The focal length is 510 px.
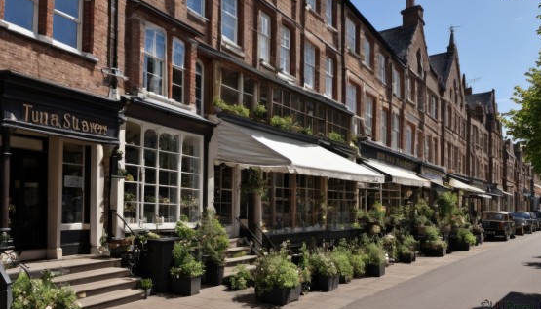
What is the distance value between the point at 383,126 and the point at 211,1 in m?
14.6

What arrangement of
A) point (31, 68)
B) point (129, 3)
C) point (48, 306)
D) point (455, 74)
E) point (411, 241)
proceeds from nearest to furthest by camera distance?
point (48, 306) → point (31, 68) → point (129, 3) → point (411, 241) → point (455, 74)

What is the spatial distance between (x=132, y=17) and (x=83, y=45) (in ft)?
4.68

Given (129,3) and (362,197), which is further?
(362,197)

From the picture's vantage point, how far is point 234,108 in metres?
13.9

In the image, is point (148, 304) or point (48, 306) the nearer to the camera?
point (48, 306)

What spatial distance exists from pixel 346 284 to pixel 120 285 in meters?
5.47

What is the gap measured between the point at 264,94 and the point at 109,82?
616 centimetres

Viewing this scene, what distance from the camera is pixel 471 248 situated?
23.2 meters

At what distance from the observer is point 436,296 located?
10.5 metres

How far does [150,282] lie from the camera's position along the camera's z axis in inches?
374

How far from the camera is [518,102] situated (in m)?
18.2

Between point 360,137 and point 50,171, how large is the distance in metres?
14.8

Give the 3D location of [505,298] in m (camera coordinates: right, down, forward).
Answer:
(4.76, 2.92, 10.28)

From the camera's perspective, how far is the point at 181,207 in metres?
12.2

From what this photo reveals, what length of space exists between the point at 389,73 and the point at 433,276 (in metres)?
14.9

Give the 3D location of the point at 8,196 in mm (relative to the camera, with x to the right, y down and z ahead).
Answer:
(-4194, 670, 8212)

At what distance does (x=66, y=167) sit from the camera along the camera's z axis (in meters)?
10.00

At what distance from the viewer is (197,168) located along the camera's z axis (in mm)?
12799

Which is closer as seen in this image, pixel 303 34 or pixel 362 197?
pixel 303 34

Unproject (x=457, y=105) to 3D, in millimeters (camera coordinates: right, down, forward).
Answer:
(14953, -3894, 40520)

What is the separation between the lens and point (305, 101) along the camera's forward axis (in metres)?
17.8

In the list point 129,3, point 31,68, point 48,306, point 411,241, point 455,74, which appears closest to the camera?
point 48,306
